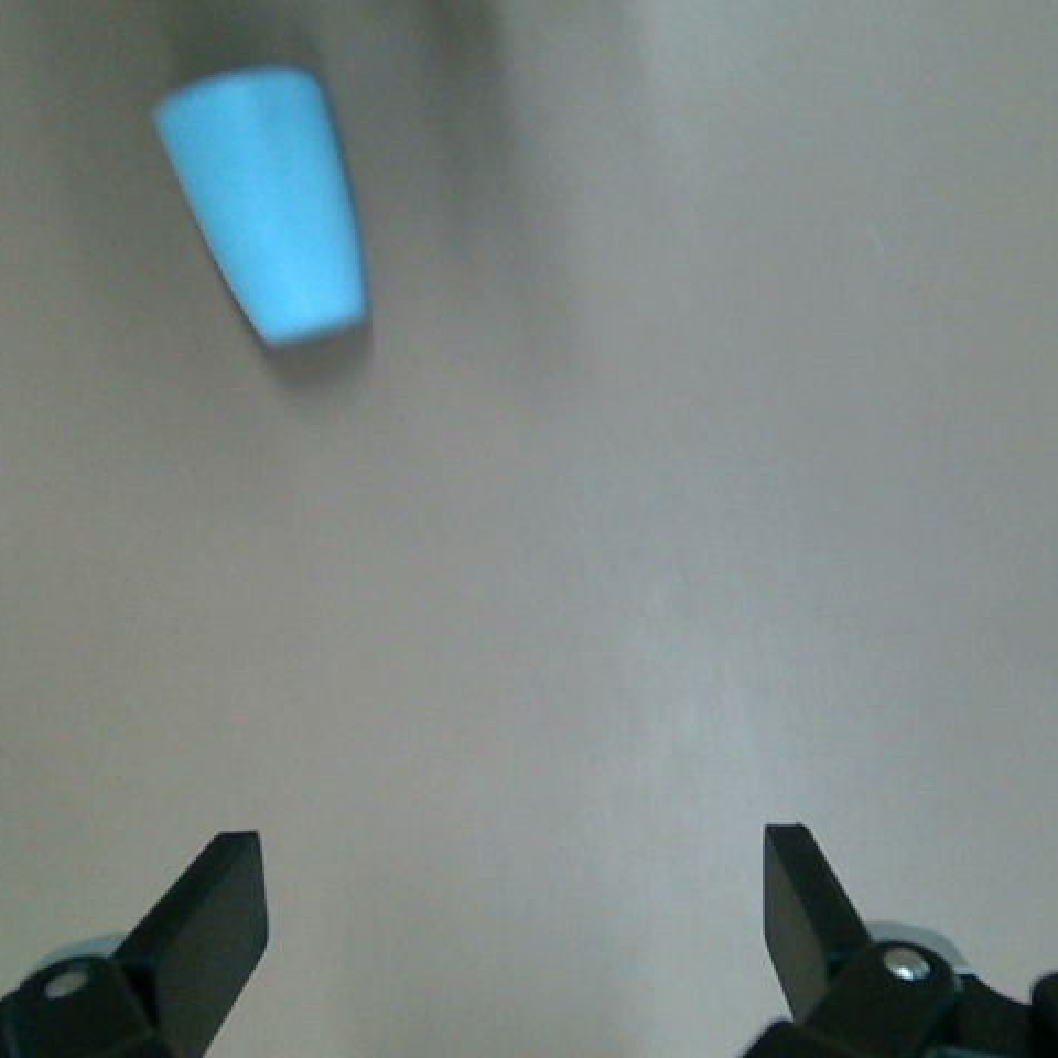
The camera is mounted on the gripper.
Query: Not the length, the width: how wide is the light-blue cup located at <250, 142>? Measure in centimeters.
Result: I'd say 7.0cm.
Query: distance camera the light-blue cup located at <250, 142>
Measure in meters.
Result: I'd estimate 0.375m.
